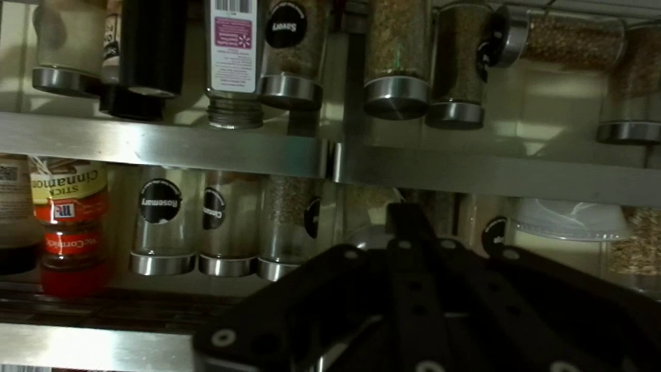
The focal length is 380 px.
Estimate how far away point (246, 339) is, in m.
0.09
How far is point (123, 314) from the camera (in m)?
0.27
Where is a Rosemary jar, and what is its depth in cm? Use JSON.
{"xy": [160, 222], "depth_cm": 25.9}
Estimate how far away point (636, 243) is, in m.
0.27
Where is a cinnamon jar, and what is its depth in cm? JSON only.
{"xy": [227, 230], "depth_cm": 27.2}
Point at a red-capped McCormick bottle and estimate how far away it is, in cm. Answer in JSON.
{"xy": [72, 243], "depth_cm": 26.6}
